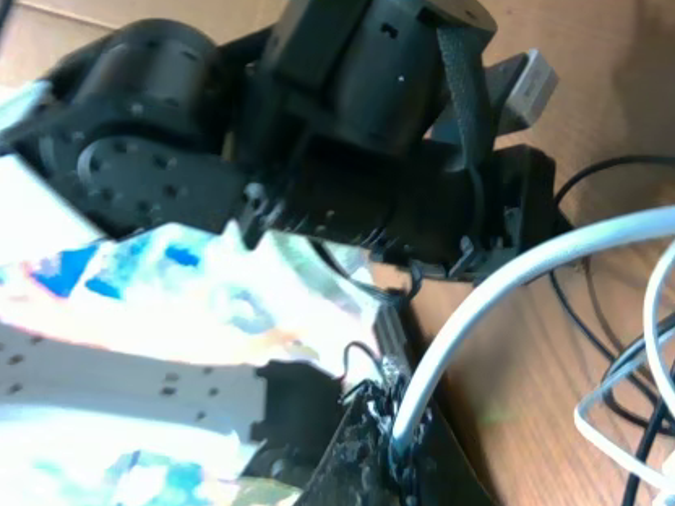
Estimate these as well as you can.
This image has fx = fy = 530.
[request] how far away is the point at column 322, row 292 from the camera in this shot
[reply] 1.081 m.
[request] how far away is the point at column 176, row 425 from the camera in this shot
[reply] 0.351 m.
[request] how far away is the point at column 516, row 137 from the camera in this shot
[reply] 0.417 m.
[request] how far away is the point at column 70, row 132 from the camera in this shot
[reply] 0.179 m.
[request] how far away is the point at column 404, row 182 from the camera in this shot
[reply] 0.230 m.
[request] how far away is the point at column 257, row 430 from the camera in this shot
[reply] 0.372 m.
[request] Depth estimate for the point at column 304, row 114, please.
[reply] 0.194 m.
